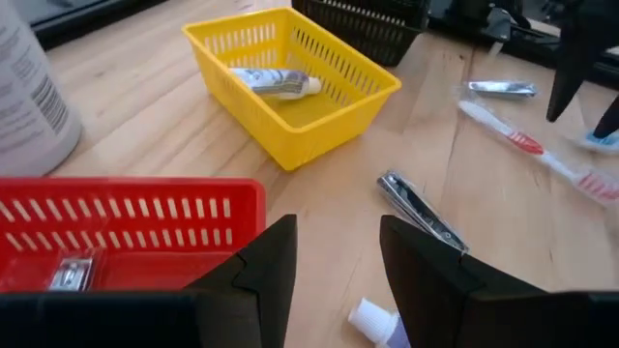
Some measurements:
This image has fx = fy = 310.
How far is the yellow slotted plastic basket seen at <265, 39> from the fingertips, broken down into sideways, up-down and forward-back?
Answer:
Approximately 2.2 inches to the left, 3.1 inches up and 9.2 inches forward.
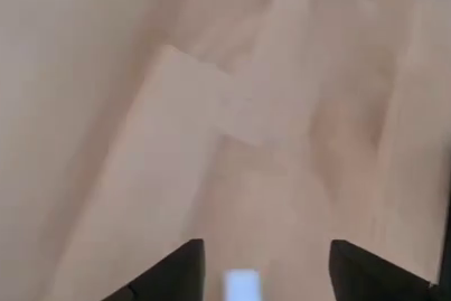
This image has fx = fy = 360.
How far is the white cap seen at <242, 285> from the fingertips, broken down into sideways, up-down and forward-back?
Answer:
Approximately 0.3 inches to the left, 1.5 inches down and 1.7 inches forward.
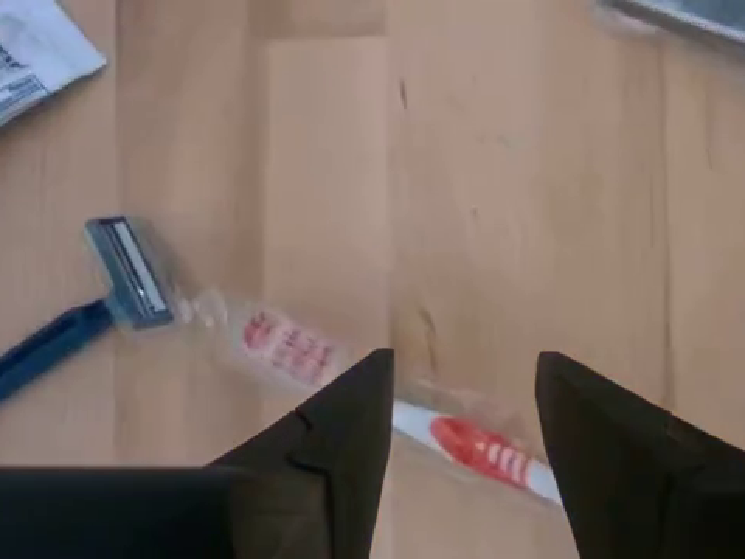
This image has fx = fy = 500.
How far is the white-blue toothpaste tube seen at <19, 53> from the fingertips, broken down into sideways, up-down and forward-back?
Answer:
Approximately 5.7 inches to the left, 2.7 inches up and 3.3 inches forward.
